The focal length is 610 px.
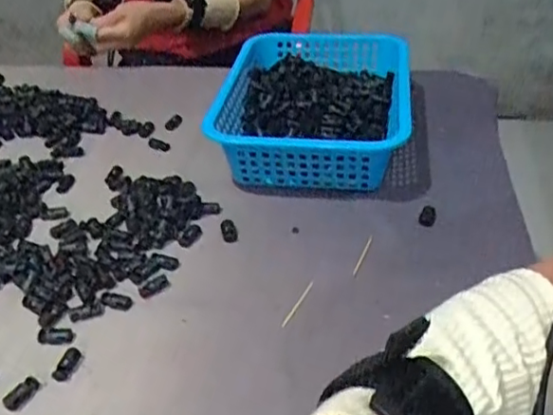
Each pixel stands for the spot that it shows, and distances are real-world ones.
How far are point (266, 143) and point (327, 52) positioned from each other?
0.834 ft

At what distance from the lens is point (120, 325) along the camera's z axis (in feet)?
1.78

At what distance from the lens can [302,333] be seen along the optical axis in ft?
1.73

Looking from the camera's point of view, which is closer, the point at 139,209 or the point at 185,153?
the point at 139,209

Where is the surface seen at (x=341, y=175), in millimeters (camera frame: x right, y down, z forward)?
(71, -35, 663)

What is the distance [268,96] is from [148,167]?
16.9 centimetres

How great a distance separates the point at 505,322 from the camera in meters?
0.27

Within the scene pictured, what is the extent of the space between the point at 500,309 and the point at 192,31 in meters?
0.91

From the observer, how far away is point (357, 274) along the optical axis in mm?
596

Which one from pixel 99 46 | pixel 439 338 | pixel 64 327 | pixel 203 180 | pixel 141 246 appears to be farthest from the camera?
pixel 99 46

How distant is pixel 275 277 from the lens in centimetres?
58.0

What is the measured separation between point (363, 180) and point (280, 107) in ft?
0.49

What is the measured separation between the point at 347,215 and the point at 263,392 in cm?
23.2

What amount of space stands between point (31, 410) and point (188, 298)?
0.510ft

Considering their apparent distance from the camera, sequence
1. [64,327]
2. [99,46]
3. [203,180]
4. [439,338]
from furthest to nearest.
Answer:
[99,46] > [203,180] > [64,327] > [439,338]

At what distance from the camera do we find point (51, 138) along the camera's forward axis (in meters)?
0.81

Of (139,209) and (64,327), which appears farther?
(139,209)

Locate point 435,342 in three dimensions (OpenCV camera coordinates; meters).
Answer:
(0.068, 0.057, 0.258)

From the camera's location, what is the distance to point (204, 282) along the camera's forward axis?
22.82 inches

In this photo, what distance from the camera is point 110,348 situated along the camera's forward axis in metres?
0.52

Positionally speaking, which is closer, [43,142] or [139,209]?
[139,209]

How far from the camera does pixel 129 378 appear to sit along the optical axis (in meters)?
0.50

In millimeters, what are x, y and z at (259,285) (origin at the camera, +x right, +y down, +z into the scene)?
(-16, 73, 579)
